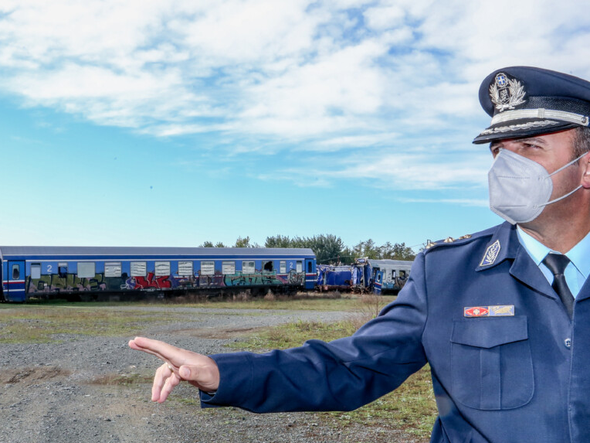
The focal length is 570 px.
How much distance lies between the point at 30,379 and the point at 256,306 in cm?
2074

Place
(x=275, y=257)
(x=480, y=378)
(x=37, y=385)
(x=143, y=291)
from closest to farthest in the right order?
1. (x=480, y=378)
2. (x=37, y=385)
3. (x=143, y=291)
4. (x=275, y=257)

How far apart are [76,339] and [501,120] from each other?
12.9m

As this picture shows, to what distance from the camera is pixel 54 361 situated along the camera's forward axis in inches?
396

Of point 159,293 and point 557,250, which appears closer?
point 557,250

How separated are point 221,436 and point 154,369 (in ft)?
12.9

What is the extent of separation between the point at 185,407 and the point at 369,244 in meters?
57.3

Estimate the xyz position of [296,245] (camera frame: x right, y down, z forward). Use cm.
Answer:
(12, 274, 6342)

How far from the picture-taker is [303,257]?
124 feet

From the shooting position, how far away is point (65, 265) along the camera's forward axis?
92.5ft

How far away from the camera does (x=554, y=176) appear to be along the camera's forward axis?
2.04 metres

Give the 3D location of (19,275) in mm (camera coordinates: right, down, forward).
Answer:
(-13812, 2709, 27233)

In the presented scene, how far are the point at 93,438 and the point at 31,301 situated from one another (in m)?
26.1

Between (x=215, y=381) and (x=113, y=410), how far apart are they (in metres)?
5.55

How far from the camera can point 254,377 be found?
71.5 inches

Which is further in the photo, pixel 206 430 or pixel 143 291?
pixel 143 291

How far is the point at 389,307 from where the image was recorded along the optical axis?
209 centimetres

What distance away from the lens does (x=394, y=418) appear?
6715mm

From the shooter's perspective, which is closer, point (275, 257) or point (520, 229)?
point (520, 229)

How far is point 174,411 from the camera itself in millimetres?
6711

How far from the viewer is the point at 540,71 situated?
7.05ft

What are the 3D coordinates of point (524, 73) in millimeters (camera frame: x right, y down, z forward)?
(825, -529, 2179)

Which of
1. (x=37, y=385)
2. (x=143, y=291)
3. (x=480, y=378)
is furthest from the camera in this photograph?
(x=143, y=291)
